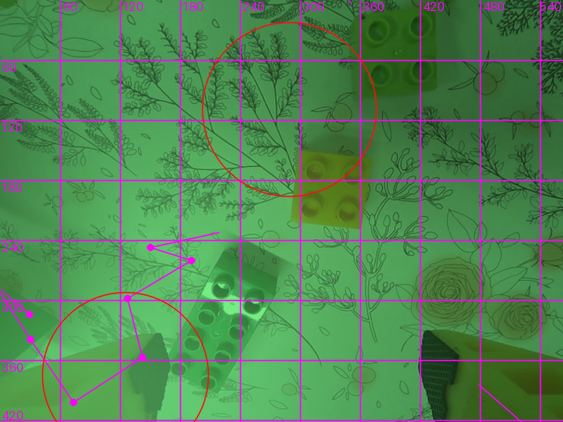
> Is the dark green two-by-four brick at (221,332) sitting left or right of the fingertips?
left
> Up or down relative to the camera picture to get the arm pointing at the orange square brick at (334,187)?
up
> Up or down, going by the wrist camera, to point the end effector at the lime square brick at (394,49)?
up
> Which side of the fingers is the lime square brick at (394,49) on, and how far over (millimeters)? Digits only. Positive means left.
-41
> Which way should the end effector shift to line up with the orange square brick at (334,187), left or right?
right
